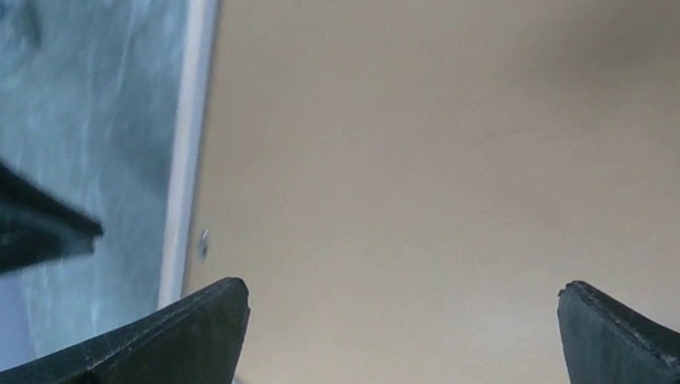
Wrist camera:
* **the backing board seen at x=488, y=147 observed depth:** 0.242 m
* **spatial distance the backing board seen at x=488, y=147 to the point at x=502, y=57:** 0.039 m
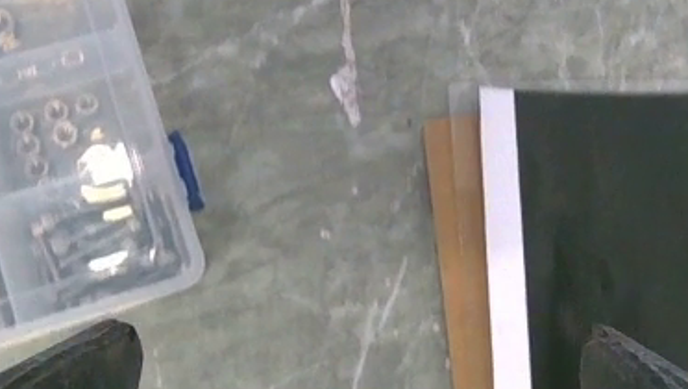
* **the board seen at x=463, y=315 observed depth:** 0.331 m
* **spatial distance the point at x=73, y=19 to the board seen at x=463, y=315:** 0.192 m
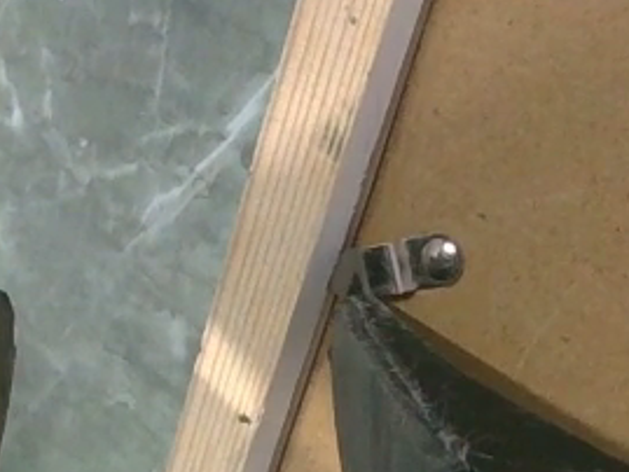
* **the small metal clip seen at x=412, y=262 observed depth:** 0.149 m
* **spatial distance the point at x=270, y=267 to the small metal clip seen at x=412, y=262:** 0.024 m
